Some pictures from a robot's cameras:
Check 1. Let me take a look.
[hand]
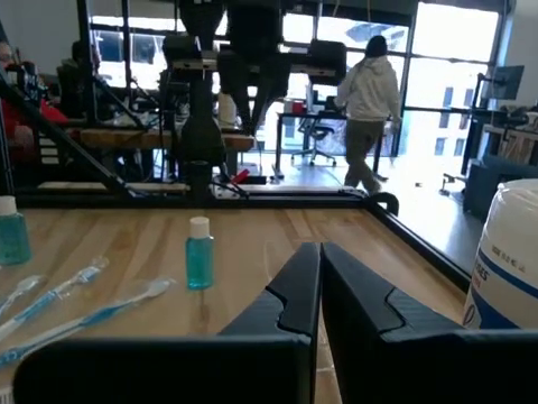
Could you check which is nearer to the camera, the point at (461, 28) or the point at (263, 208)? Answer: the point at (263, 208)
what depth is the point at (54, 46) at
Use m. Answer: 3.47 meters
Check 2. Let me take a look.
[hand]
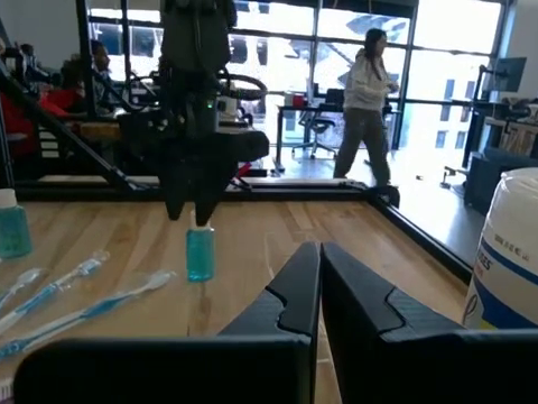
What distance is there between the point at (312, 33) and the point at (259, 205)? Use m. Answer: 4.31 meters
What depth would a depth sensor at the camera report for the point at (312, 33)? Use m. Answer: 4.47 meters
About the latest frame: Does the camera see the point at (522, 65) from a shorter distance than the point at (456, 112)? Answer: yes
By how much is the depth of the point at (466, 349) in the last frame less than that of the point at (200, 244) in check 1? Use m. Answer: 0.42 meters
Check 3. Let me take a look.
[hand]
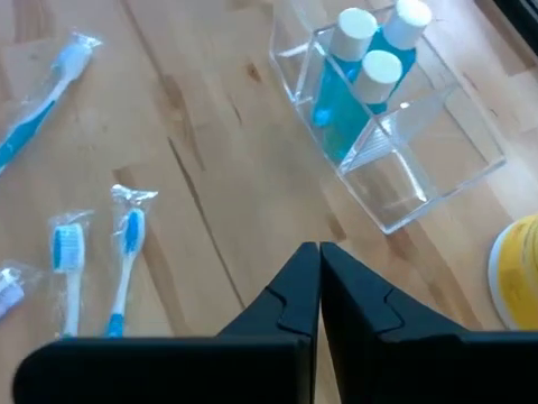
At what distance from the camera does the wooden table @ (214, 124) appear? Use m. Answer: 0.28 meters
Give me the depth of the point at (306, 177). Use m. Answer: 0.28 meters
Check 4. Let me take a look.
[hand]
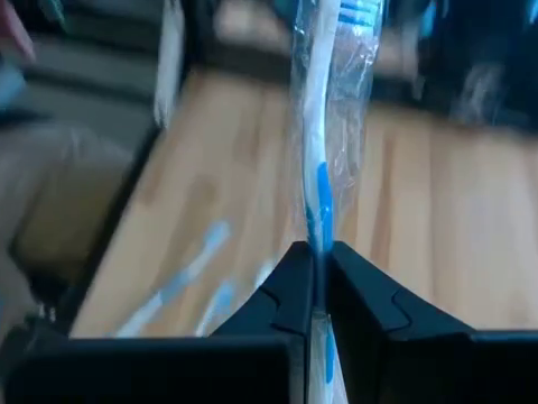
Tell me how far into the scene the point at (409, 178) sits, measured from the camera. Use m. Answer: 0.47 meters
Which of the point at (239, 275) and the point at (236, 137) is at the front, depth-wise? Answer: the point at (239, 275)
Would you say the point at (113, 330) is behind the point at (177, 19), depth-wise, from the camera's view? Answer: no
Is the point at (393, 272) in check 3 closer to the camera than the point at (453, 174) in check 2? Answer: yes
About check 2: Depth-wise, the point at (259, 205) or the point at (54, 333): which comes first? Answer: the point at (54, 333)
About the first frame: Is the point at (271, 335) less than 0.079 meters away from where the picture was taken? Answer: yes
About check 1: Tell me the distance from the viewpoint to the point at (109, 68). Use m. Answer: 3.77 meters
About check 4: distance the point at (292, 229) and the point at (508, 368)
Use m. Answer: 0.40 meters
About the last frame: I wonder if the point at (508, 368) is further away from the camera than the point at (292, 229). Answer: no
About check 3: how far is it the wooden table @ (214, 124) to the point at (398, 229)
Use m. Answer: 0.16 meters
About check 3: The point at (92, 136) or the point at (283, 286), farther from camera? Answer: the point at (92, 136)
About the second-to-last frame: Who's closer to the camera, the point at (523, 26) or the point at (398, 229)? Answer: the point at (398, 229)
